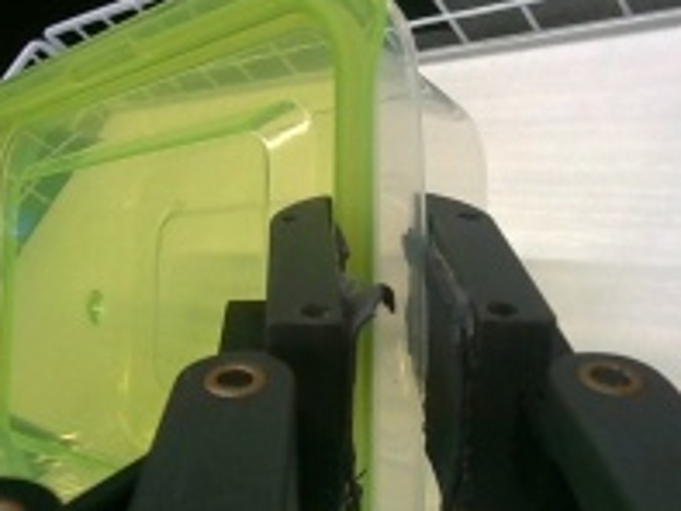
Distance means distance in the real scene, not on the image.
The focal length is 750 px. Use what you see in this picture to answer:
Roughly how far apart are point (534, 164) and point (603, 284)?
42mm

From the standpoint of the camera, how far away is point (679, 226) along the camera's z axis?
155 mm

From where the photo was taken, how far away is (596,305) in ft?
0.515

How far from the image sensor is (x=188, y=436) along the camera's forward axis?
0.064 meters

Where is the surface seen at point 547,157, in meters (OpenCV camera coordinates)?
(0.051, -0.025, 0.187)

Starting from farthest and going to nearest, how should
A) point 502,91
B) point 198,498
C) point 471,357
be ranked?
point 502,91 > point 471,357 > point 198,498

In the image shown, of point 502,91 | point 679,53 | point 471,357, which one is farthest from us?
point 502,91

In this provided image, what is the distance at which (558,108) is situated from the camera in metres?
0.194

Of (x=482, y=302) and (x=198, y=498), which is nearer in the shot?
(x=198, y=498)

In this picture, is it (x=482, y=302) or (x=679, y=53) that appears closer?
(x=482, y=302)

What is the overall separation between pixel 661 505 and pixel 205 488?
0.033m

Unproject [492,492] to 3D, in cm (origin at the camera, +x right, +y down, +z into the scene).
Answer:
(1.6, 2.5, 8.1)

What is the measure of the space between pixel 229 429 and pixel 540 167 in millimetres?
140

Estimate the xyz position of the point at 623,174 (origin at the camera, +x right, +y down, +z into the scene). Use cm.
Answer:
(6.4, -1.8, 17.1)

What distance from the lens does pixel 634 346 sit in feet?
0.485

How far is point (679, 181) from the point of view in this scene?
0.161 m

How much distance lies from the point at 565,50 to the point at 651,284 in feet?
0.267

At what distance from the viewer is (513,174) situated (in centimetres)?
19.1

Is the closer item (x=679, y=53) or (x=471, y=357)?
(x=471, y=357)

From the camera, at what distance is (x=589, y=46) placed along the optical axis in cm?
20.0

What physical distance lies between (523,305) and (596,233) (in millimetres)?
95

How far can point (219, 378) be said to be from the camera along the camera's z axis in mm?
73
